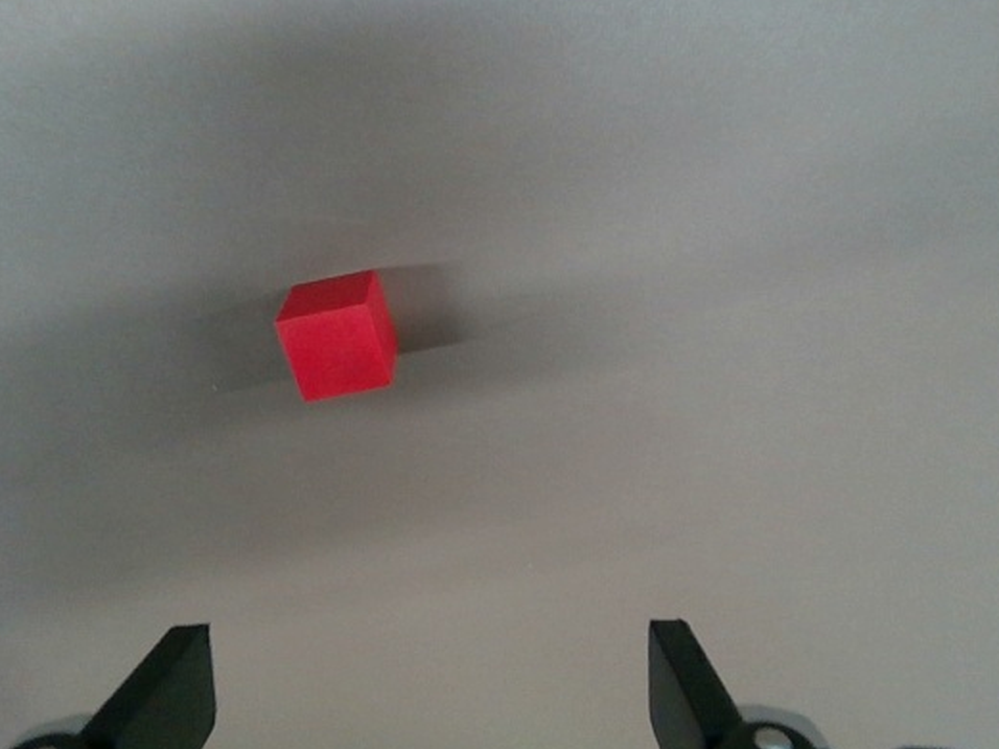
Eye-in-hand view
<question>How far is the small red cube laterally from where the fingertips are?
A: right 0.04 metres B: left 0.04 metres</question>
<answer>B</answer>
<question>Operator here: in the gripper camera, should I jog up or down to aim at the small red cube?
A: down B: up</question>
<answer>B</answer>
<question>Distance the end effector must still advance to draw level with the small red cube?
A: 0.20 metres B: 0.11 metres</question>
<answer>B</answer>
